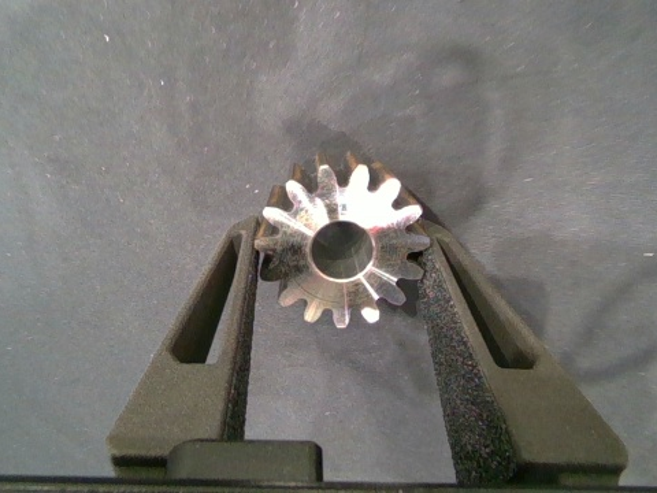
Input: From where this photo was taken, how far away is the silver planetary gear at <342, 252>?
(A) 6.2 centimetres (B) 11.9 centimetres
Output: B
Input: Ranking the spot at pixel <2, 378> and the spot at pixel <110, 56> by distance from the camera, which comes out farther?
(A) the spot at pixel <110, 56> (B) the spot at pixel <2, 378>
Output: B
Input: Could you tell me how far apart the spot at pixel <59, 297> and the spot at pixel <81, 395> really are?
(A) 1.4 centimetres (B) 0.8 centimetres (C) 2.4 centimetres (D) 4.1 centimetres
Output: D
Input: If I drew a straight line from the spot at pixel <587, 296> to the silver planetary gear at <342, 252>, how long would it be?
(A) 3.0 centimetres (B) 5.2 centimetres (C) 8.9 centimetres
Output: C
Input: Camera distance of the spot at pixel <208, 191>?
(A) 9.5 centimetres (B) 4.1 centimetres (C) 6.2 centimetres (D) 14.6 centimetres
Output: D
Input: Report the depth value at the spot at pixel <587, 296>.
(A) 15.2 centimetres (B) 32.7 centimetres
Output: A
